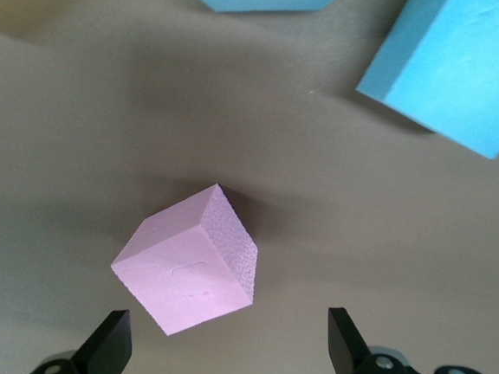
Q: Tap the pink cube located at column 186, row 264 on its side nearest the light blue block located at column 449, row 67. Does it scoot left or right as the camera sees it?
A) right
B) left
A: B
Q: Mirror the photo across its vertical centre line. From the light blue block located at column 449, row 67, which way is the pink cube located at column 186, row 264 now, left or right?
A) right
B) left
A: A
